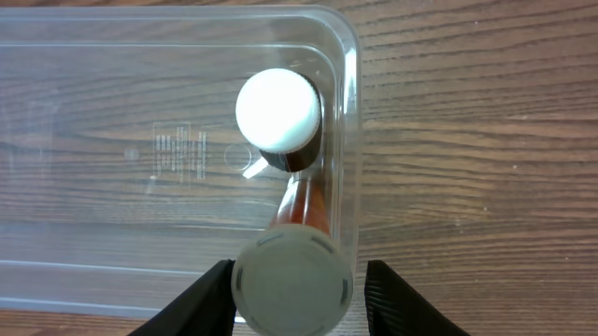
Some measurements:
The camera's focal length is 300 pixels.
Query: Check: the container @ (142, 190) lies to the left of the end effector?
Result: Yep.
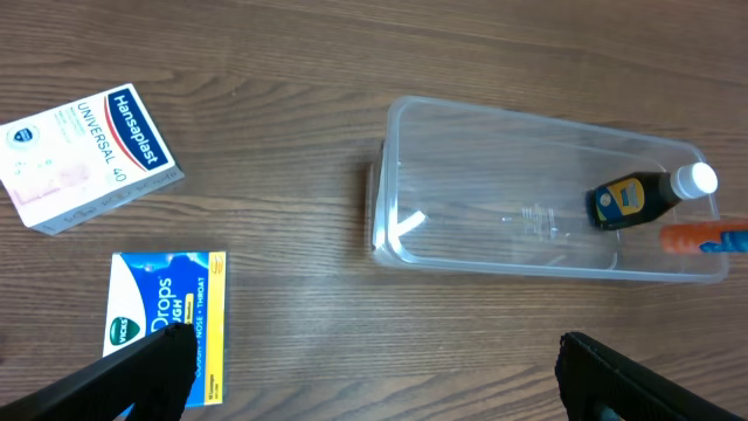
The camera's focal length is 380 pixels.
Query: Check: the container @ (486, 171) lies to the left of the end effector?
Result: Nope.
